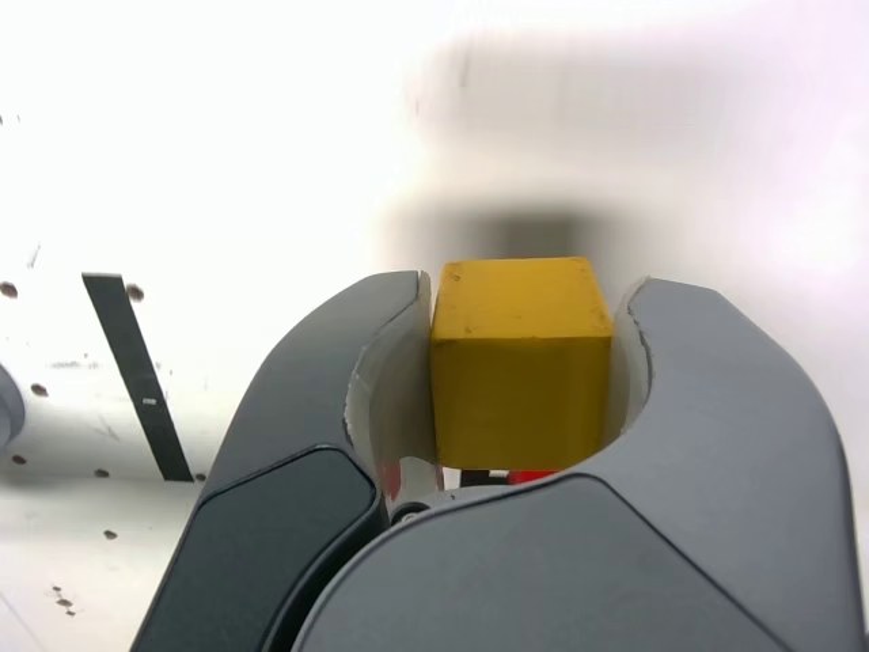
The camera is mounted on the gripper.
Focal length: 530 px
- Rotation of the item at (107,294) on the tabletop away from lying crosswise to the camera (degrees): 90 deg
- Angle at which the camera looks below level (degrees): 56 deg
